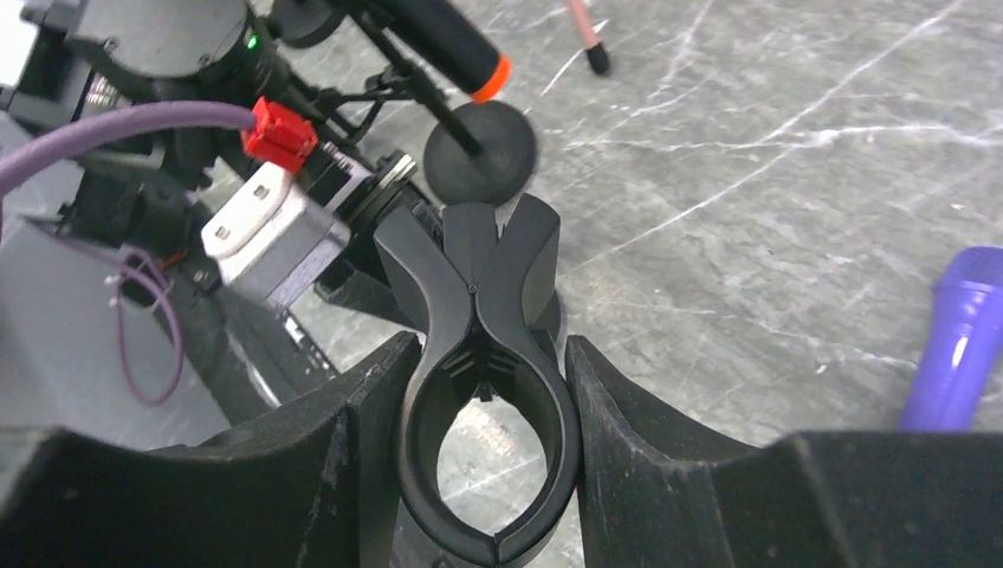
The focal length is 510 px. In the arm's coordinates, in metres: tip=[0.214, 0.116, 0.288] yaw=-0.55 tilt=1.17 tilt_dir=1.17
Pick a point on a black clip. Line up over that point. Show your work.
Black clip: at (471, 289)
Going straight down, the gripper lands at: (491, 346)
Gap right in the picture ~ 0.000 m
Gap up in the picture ~ 0.013 m
Picture right, in the arm's axes = (cos(yaw), sin(yaw)) = (cos(-0.55), sin(-0.55)) = (0.853, -0.523)
Picture up, in the arm's axes = (-sin(yaw), cos(yaw)) = (0.523, 0.853)
Move = gap right * picture right + gap up * picture up = 0.000 * (0.853, -0.523) + 0.013 * (0.523, 0.853) = (0.007, 0.011) m
Goal = tip + move = (0.214, 0.116) + (0.007, 0.011) = (0.221, 0.127) m
Length of the move = sqrt(0.007**2 + 0.011**2) = 0.013 m
Lined up before the move (within 0.02 m)? 0.013 < 0.02, so yes
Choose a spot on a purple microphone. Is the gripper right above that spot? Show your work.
Purple microphone: at (966, 330)
Going straight down, the gripper lands at: (491, 346)
Gap right in the picture ~ 0.221 m
Gap up in the picture ~ 0.035 m
Picture right, in the arm's axes = (cos(yaw), sin(yaw)) = (cos(-0.55), sin(-0.55)) = (0.853, -0.523)
Picture up, in the arm's axes = (-sin(yaw), cos(yaw)) = (0.523, 0.853)
Move = gap right * picture right + gap up * picture up = 0.221 * (0.853, -0.523) + 0.035 * (0.523, 0.853) = (0.207, -0.086) m
Goal = tip + move = (0.214, 0.116) + (0.207, -0.086) = (0.421, 0.030) m
Length of the move = sqrt(0.207**2 + (-0.086)**2) = 0.224 m
Lined up (within 0.02 m)? 0.224 >= 0.02, so no
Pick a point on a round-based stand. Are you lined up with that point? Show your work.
Round-based stand: at (485, 178)
Going straight down, the gripper lands at: (491, 346)
Gap right in the picture ~ -0.112 m
Gap up in the picture ~ 0.201 m
Picture right, in the arm's axes = (cos(yaw), sin(yaw)) = (cos(-0.55), sin(-0.55)) = (0.853, -0.523)
Picture up, in the arm's axes = (-sin(yaw), cos(yaw)) = (0.523, 0.853)
Move = gap right * picture right + gap up * picture up = -0.112 * (0.853, -0.523) + 0.201 * (0.523, 0.853) = (0.010, 0.230) m
Goal = tip + move = (0.214, 0.116) + (0.010, 0.230) = (0.224, 0.346) m
Length of the move = sqrt(0.010**2 + 0.230**2) = 0.230 m
Lined up (within 0.02 m)? 0.230 >= 0.02, so no
